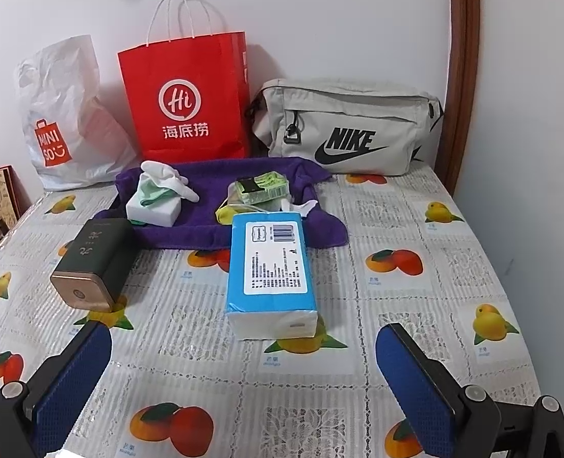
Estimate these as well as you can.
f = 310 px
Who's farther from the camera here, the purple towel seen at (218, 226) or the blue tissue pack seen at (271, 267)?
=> the purple towel
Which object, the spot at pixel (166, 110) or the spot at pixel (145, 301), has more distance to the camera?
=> the spot at pixel (166, 110)
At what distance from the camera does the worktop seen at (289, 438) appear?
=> 9.5 in
